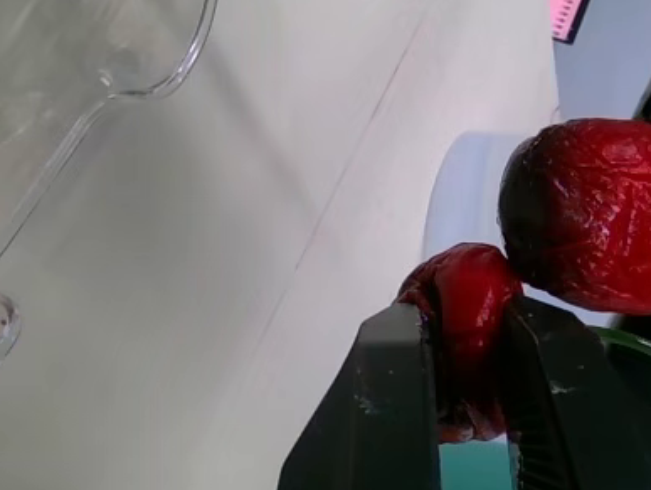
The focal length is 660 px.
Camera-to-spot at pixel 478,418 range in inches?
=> ~3.7 in
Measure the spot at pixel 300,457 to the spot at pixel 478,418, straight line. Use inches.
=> ~1.4 in
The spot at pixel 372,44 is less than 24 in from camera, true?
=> yes
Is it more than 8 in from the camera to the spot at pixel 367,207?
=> yes
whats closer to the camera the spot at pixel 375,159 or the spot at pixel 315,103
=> the spot at pixel 315,103
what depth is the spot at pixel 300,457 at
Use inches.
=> ~2.6 in
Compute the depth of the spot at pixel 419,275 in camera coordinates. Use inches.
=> ~4.2 in
